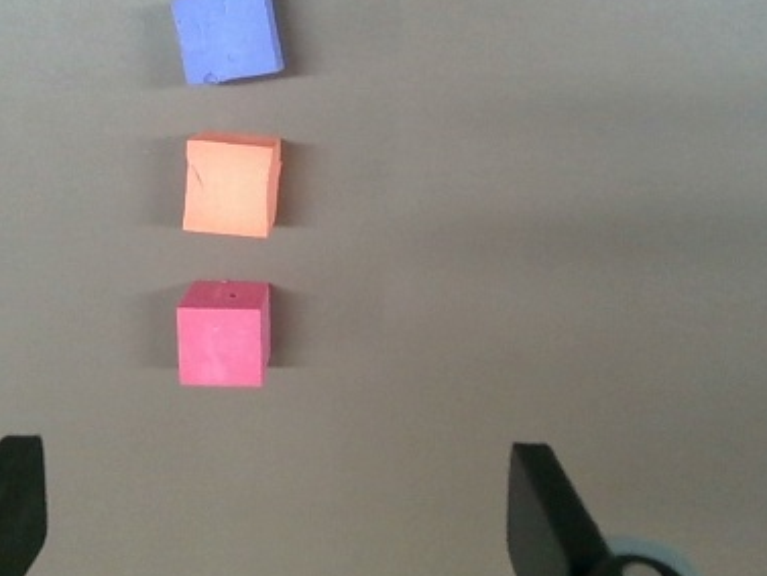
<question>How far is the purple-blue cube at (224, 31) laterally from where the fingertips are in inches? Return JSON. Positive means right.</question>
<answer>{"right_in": -2.3}</answer>
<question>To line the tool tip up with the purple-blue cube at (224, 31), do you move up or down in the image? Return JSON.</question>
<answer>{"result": "up"}</answer>
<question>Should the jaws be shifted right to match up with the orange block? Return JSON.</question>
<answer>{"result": false}</answer>
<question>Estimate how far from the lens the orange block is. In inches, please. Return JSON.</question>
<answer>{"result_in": 21.3}</answer>
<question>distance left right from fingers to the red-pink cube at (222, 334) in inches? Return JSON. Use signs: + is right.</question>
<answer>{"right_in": -2.6}</answer>
